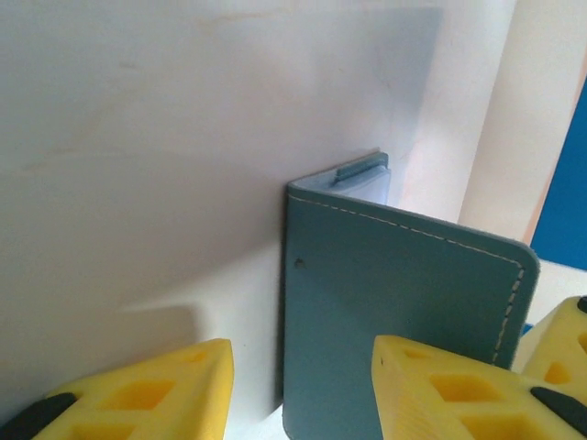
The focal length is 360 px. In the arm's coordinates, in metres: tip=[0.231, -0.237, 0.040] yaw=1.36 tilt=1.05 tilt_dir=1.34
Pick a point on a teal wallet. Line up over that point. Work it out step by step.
Teal wallet: pixel (373, 269)
Going straight down, the gripper lands at: (219, 318)
Gap right in the image ≈ 0.023 m
Gap up in the image ≈ 0.015 m
Image right, in the arm's axes = (cos(yaw), sin(yaw)) = (cos(1.36), sin(1.36)) = (0.209, 0.978)
Image up, in the arm's axes = (-sin(yaw), cos(yaw)) = (-0.978, 0.209)
Move = gap right * image right + gap up * image up = 0.023 * (0.209, 0.978) + 0.015 * (-0.978, 0.209) = (-0.010, 0.026) m
Goal = tip + move = (0.231, -0.237) + (-0.010, 0.026) = (0.221, -0.211) m
Length of the move = sqrt((-0.010)^2 + 0.026^2) = 0.028 m
Lined up before the move (within 0.02 m)? 0.028 >= 0.02, so no
